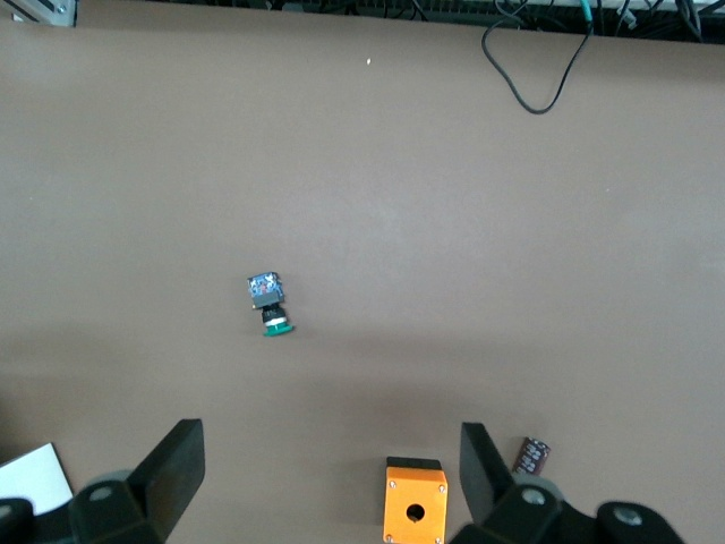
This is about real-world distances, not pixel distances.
d(pixel [531, 438], pixel [158, 312]): 522 millimeters.
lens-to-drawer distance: Not found.
range to the green-capped button: 555 millimeters.
pixel [290, 82] z-depth: 574 millimeters.
